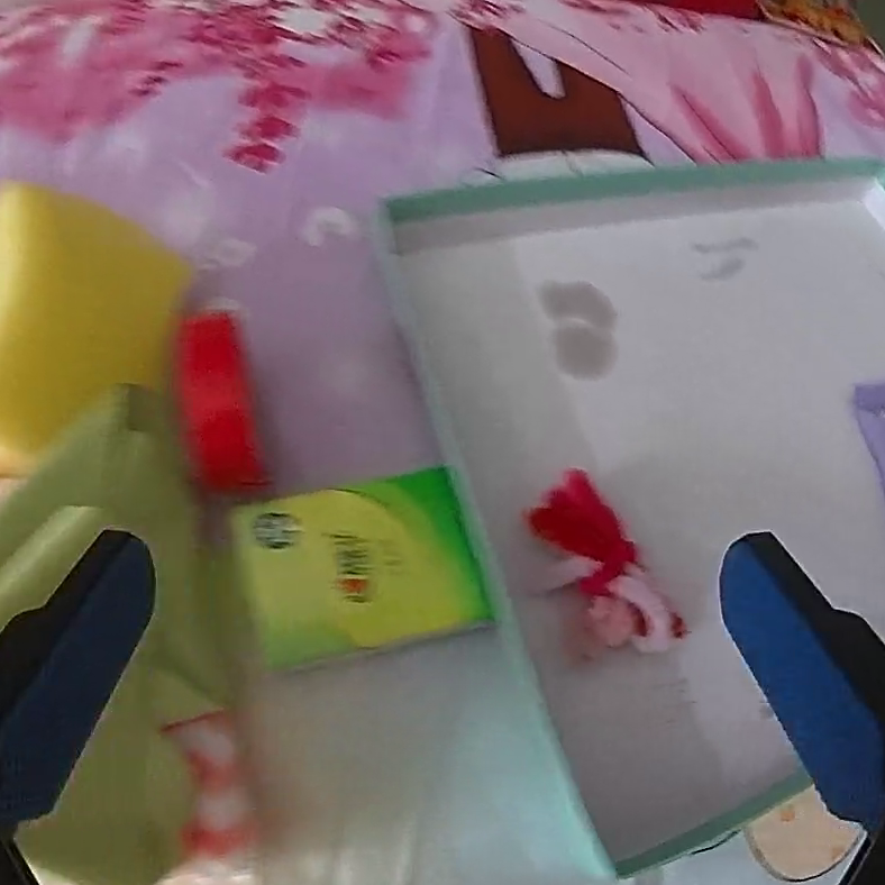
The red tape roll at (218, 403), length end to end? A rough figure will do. 2 inches
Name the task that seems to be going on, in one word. Sorting
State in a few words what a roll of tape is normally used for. sticking things together
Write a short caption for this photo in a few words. Gripper above a shallow box and colourful items
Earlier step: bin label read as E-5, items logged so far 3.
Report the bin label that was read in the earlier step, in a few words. E-5
